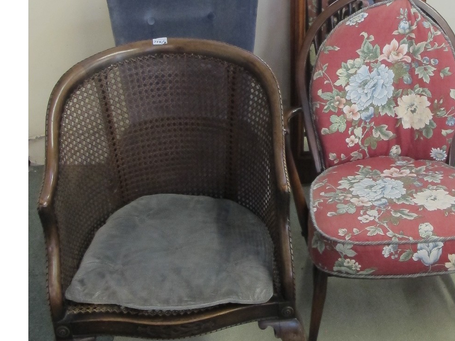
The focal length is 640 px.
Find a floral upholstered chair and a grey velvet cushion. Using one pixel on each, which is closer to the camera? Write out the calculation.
Floral upholstered chair: at (391, 149), depth ≈ 175.2 cm
Grey velvet cushion: at (176, 256), depth ≈ 133.0 cm
Comparison: 133.0 < 175.2
Closer: grey velvet cushion
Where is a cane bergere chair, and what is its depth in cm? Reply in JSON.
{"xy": [167, 206], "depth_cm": 149.3}
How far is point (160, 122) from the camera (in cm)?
150.8
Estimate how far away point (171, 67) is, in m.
1.469
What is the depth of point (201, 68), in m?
1.472
